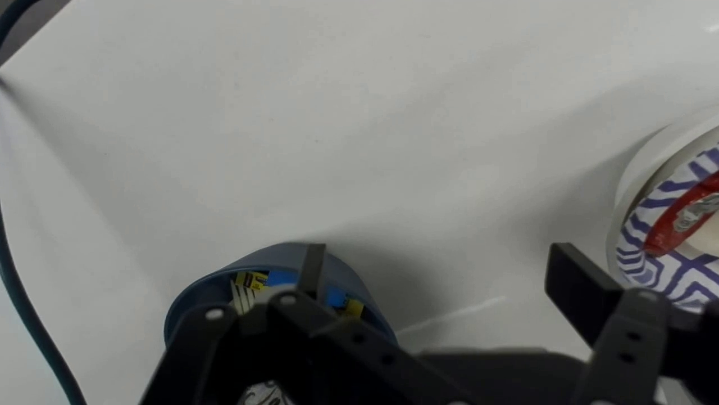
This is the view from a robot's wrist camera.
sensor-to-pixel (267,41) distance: 25cm
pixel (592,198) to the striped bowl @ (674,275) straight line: 7cm
